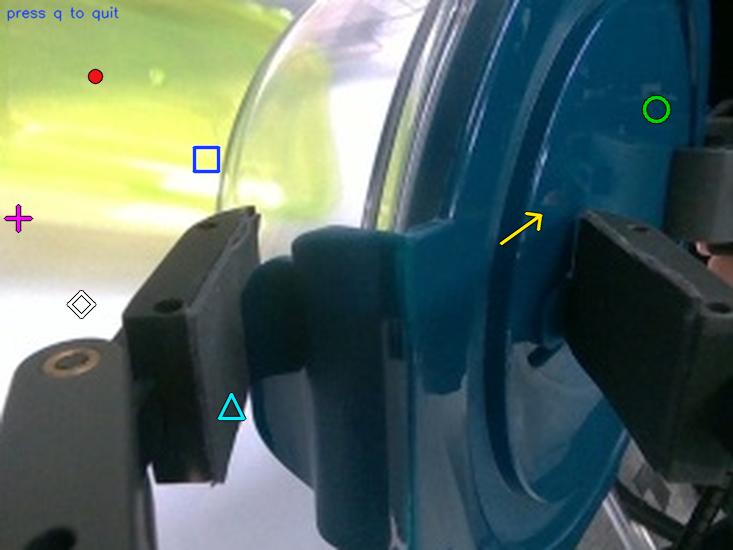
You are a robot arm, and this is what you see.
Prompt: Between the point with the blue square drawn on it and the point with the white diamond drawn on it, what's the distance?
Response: 0.091 metres

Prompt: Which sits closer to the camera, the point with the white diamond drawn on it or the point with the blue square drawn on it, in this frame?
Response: The point with the white diamond drawn on it

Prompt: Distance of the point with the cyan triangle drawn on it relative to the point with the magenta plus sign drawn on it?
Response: 0.182 metres

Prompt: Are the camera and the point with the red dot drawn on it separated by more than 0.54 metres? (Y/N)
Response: N

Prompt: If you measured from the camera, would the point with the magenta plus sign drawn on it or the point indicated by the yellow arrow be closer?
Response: The point indicated by the yellow arrow

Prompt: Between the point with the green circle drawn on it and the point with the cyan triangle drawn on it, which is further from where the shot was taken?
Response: The point with the green circle drawn on it

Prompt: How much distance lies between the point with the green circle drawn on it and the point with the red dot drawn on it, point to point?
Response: 0.224 metres

